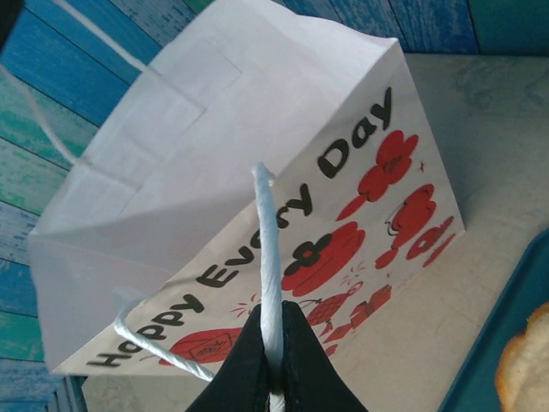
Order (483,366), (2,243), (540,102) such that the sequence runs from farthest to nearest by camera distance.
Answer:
(2,243)
(540,102)
(483,366)

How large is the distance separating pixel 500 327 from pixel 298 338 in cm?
28.3

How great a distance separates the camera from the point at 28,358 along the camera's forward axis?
0.60 metres

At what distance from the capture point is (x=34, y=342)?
60.1 centimetres

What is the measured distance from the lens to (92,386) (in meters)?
0.60

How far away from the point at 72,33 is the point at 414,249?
523 millimetres

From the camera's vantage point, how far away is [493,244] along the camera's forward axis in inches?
12.42

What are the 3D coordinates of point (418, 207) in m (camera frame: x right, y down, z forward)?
(0.097, 0.001, 0.241)

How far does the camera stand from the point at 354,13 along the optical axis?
49.4 centimetres

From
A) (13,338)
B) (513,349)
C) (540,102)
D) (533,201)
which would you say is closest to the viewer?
(513,349)

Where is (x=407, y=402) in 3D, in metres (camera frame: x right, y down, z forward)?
(0.114, 0.168, 0.306)

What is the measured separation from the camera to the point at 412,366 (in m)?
0.32

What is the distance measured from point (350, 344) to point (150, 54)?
51.0 centimetres

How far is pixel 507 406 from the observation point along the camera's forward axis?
0.796 feet

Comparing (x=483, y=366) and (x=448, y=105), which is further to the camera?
(x=448, y=105)

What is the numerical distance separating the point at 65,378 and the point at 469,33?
84.2 cm

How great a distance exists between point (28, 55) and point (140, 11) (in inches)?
6.65

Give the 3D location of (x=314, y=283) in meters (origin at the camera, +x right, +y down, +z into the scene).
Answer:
(0.026, 0.050, 0.230)

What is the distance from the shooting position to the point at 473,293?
30.9 cm

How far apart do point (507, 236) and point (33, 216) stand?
0.61m

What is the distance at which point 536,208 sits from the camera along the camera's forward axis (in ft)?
1.00

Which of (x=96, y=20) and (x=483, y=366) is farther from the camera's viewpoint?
(x=96, y=20)

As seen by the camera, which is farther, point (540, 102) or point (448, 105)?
point (448, 105)
